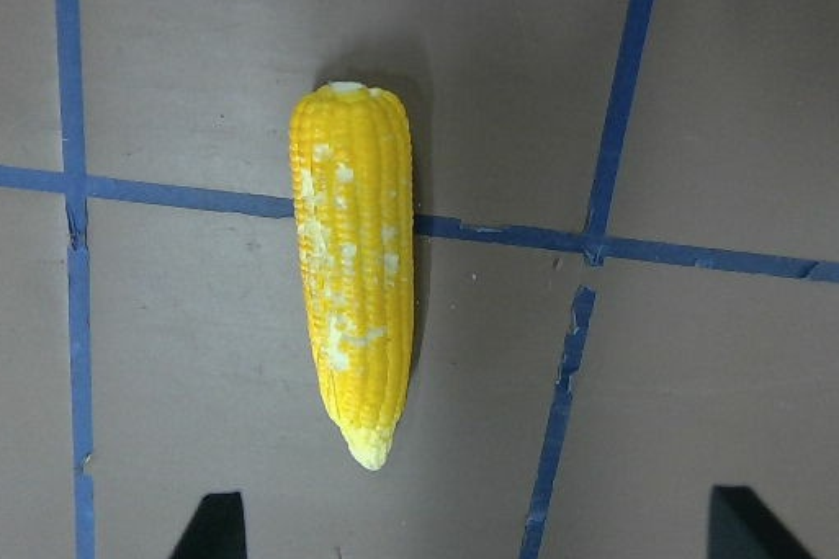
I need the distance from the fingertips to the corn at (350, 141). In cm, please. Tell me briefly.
roughly 16.4cm
